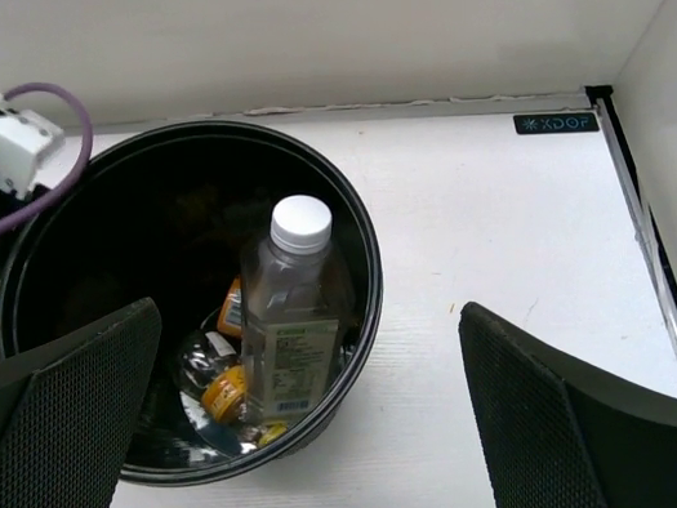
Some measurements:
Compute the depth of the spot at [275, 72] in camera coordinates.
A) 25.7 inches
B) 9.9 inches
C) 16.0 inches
A) 25.7 inches
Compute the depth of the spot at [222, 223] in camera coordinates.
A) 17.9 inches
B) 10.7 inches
A) 17.9 inches
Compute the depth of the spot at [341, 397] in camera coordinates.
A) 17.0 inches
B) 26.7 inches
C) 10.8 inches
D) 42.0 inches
C) 10.8 inches
